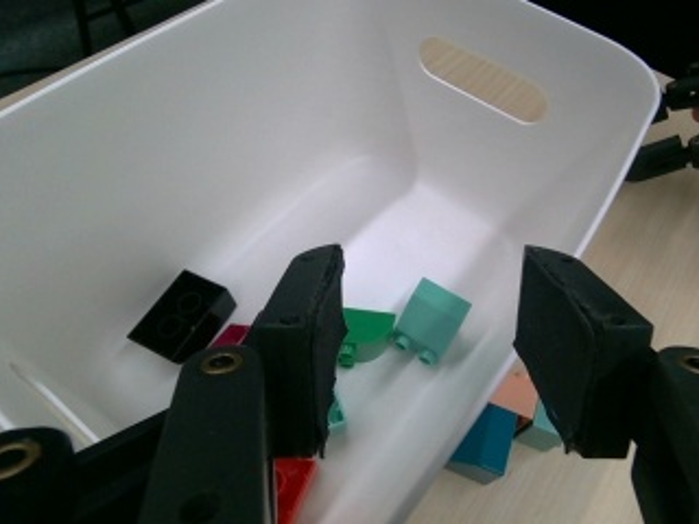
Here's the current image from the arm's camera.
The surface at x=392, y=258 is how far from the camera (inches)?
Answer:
12.3 inches.
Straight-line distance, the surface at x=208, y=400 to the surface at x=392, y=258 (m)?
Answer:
0.255 metres.
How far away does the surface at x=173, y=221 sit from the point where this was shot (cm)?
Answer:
26.4 centimetres.
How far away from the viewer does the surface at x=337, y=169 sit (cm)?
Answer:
34.5 centimetres.
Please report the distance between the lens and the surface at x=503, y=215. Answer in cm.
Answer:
31.5 centimetres.
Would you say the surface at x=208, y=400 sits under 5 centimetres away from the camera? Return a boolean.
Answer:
False
